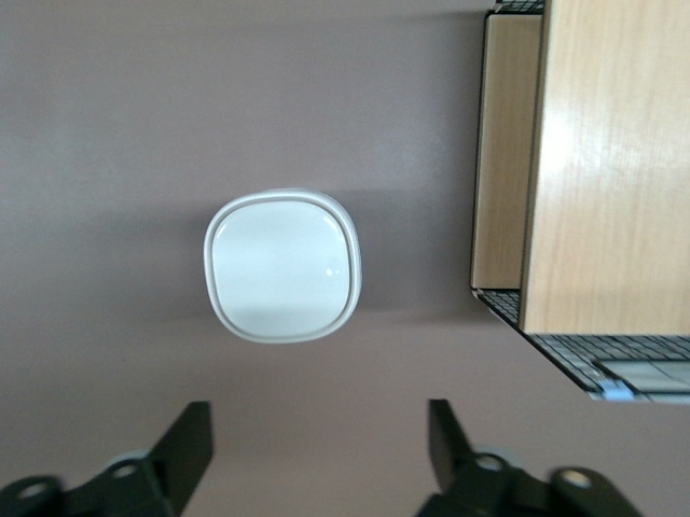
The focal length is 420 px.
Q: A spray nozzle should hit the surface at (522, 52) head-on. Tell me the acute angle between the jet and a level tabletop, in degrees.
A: 88
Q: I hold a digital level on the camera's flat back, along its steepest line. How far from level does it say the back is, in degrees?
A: 9
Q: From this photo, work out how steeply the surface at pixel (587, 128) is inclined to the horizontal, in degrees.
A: 1
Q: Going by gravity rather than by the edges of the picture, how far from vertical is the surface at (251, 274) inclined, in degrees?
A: 89
